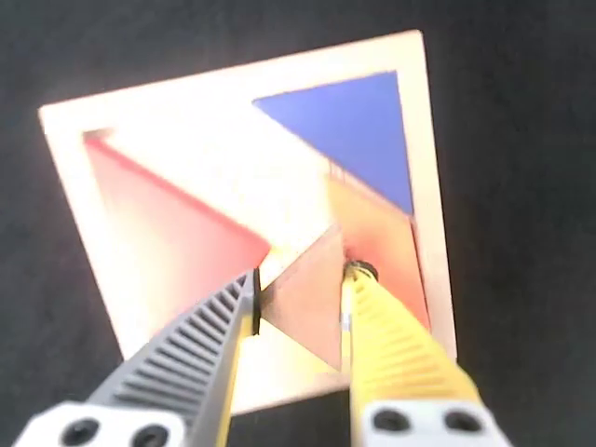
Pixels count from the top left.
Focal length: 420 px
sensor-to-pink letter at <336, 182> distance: not in this picture
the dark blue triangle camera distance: 13.2 centimetres
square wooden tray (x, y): <240, 72>
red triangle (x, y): <167, 224>
